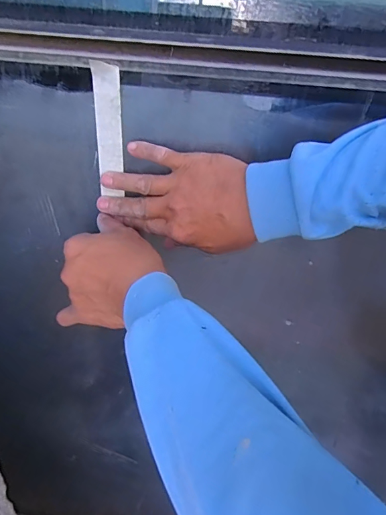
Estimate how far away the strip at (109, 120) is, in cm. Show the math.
Edges: (103, 62), (115, 196)
Actual size: about 12.7 cm
Size in the image = sqrt((115 - 103)^2 + (196 - 62)^2) = 135 px
Focal length: about 400 px
Depth = focal length * actual size / size in the image = 400 * 12.7 / 135 = 37.6 cm
